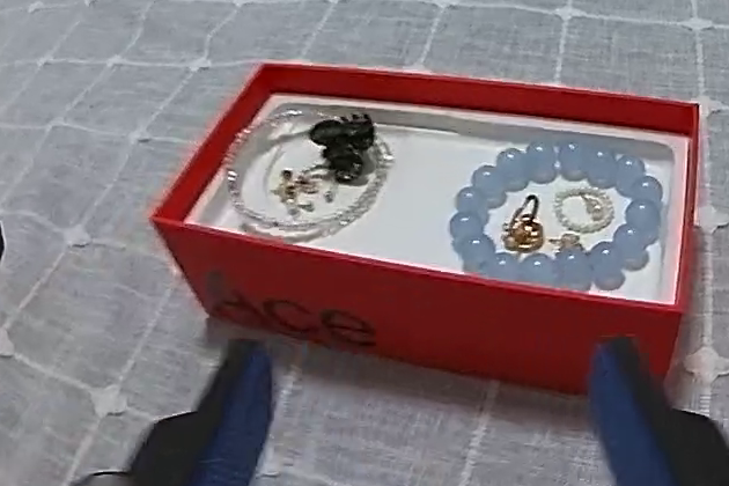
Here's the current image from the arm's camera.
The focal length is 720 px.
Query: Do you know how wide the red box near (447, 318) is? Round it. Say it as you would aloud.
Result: Eleven centimetres.
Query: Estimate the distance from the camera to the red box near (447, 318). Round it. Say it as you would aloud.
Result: Twenty-two centimetres.
